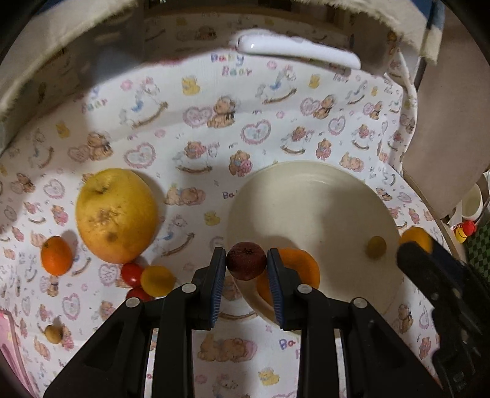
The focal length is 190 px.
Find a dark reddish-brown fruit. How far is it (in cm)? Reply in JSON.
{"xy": [245, 259], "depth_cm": 11.8}
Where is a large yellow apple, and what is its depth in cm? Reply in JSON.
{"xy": [116, 210], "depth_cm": 12.2}
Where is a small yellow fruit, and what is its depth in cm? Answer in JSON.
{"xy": [157, 281], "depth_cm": 13.6}
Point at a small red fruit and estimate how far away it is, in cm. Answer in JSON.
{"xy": [131, 271], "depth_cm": 14.1}
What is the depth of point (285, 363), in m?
0.12
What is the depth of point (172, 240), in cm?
18.2
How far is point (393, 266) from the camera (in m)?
0.15
